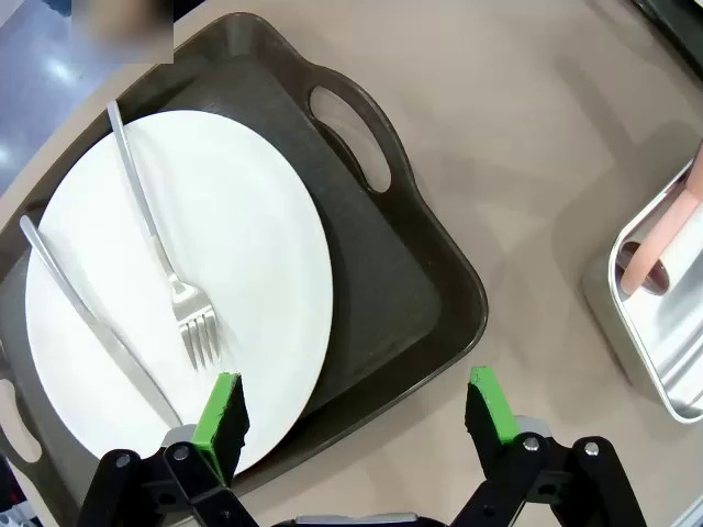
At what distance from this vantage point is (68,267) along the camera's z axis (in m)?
0.251

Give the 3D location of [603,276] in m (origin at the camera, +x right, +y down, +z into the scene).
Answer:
(0.137, 0.004, 0.187)

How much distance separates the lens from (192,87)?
0.871 feet

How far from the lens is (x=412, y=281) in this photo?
0.772 ft

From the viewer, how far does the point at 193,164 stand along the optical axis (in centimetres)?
24.2

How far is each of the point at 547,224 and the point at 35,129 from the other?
6.560 ft

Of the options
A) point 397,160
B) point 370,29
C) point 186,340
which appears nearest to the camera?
point 397,160

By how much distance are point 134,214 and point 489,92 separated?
0.260 meters

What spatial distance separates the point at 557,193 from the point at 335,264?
0.151 metres

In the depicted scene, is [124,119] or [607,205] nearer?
[607,205]

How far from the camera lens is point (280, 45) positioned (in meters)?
0.242

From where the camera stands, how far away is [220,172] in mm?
239

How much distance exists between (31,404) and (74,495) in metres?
0.090

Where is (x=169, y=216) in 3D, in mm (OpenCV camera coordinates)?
(-119, -35, 243)

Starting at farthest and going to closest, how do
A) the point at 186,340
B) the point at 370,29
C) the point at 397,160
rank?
the point at 370,29, the point at 186,340, the point at 397,160

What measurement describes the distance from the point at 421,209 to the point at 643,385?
18.2cm

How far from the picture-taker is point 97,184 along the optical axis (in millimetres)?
252

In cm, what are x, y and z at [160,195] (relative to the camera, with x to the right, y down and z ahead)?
(-12.7, -4.9, 24.4)

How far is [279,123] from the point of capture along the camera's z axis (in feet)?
0.847

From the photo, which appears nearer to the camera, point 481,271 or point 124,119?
point 481,271

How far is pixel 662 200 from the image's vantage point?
0.179 metres

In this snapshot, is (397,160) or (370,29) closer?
(397,160)

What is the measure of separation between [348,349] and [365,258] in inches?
2.20
